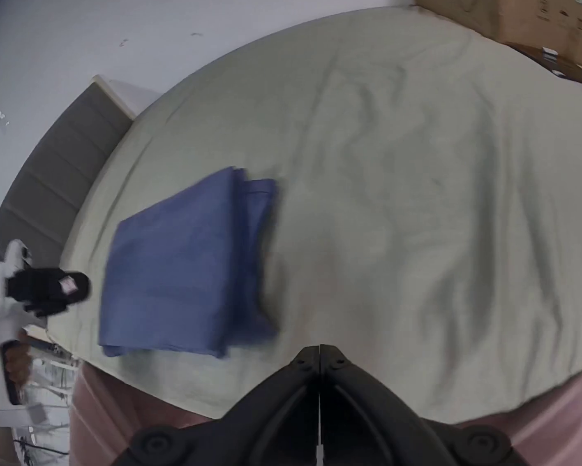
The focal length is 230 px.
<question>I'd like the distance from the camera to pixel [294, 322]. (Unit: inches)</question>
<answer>6.5 inches.</answer>
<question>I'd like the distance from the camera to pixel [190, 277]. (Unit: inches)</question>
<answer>7.1 inches.</answer>
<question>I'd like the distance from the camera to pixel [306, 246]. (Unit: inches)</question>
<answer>7.5 inches.</answer>
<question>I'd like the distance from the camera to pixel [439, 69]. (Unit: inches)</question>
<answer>9.8 inches.</answer>
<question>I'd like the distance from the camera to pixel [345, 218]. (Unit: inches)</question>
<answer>7.4 inches.</answer>
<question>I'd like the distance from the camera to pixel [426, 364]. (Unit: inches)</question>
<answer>4.5 inches.</answer>
